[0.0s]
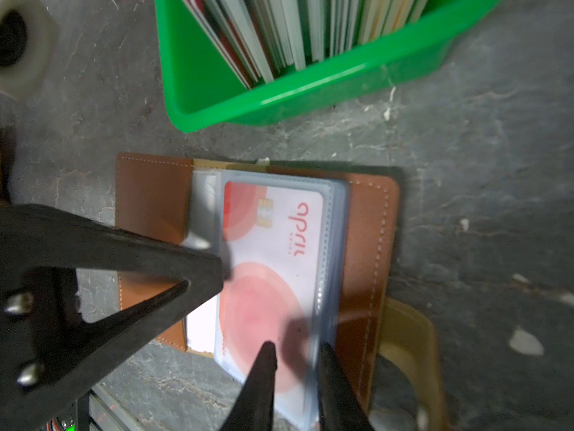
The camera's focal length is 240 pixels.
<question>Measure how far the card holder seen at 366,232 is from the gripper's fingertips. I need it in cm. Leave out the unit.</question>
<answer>5.3</answer>
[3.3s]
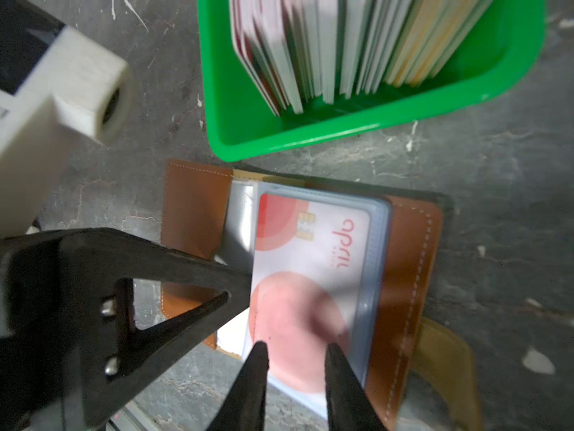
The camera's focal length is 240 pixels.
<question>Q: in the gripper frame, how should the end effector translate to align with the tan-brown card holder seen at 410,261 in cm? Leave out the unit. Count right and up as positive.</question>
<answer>+4.4, +3.3</answer>
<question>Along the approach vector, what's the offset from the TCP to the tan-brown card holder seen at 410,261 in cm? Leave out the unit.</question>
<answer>1.1</answer>
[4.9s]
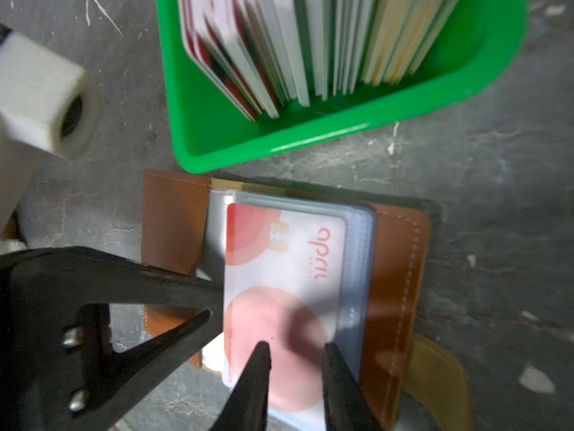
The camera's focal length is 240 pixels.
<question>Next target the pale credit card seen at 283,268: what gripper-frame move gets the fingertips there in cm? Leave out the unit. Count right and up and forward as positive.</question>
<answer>-0.4, +2.5, +1.8</answer>
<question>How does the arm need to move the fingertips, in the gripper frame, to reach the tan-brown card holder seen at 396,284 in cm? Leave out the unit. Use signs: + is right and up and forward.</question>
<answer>+3.7, +2.9, +0.4</answer>
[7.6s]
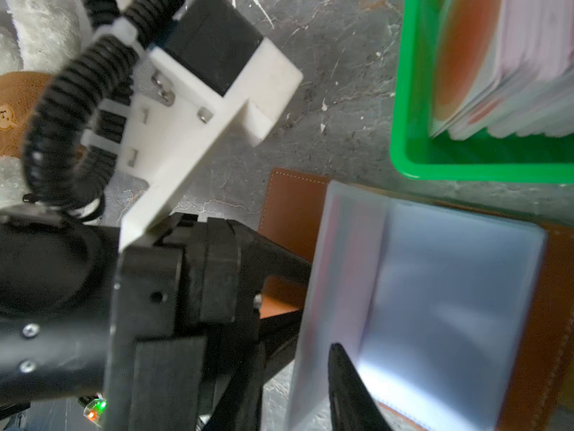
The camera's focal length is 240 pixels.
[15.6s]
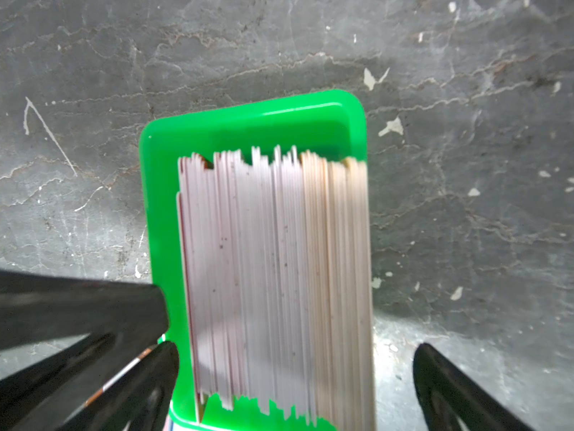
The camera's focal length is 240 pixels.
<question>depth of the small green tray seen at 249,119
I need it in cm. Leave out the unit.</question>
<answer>9.2</answer>
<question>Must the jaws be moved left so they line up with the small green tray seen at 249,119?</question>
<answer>Yes.</answer>
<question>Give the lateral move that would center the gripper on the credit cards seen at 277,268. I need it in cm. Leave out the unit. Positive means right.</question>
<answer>-0.6</answer>
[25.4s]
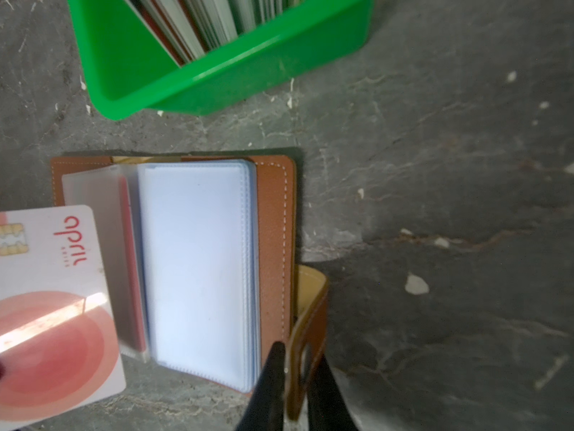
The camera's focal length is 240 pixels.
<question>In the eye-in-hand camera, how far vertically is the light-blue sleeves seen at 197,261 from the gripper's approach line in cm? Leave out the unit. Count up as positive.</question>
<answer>+1.9</answer>
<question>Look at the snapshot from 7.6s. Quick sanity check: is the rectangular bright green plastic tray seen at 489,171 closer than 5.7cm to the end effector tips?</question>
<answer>No.</answer>
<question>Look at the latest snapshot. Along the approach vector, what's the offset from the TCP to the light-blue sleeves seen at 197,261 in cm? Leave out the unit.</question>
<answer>3.2</answer>
